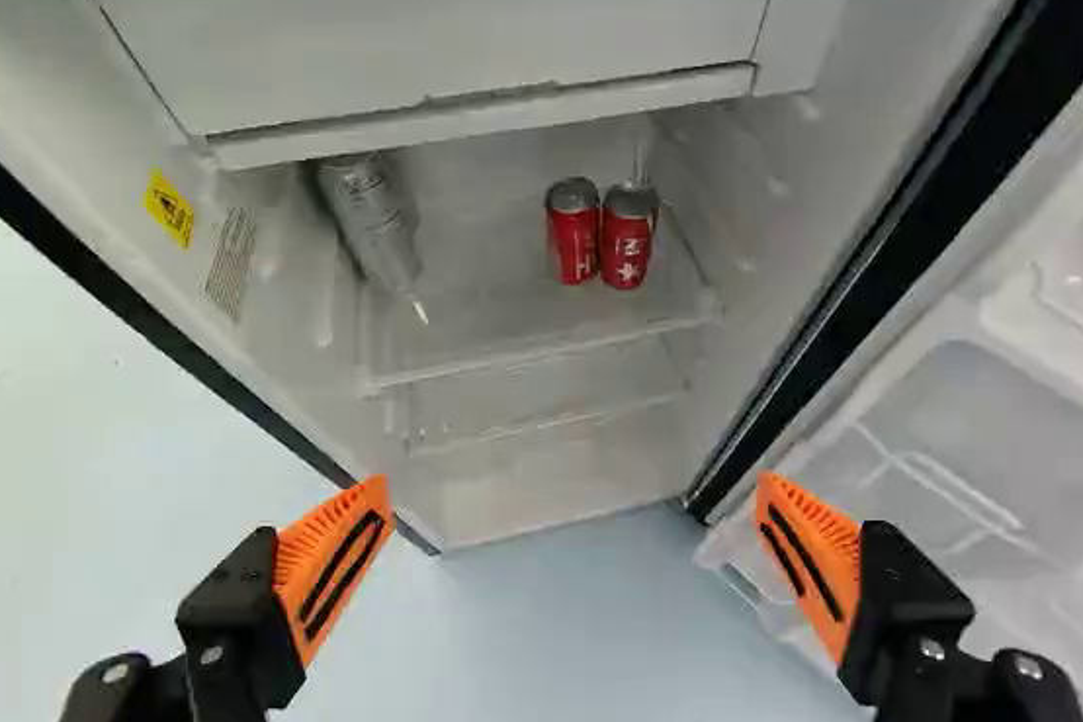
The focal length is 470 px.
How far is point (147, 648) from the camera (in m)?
0.693
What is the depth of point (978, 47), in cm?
21.4
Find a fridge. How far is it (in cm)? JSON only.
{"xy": [898, 104], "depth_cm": 25.7}
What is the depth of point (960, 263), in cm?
25.2
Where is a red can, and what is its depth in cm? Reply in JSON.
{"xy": [573, 206], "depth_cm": 45.8}
